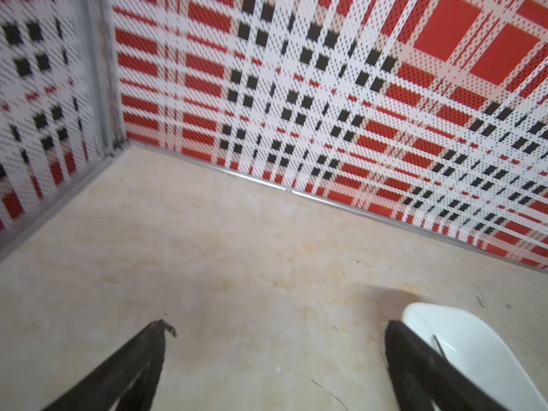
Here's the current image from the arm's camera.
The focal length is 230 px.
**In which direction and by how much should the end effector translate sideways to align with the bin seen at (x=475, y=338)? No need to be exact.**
right by 11 inches

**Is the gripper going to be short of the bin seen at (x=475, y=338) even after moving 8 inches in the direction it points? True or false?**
false

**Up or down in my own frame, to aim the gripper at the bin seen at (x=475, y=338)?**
down

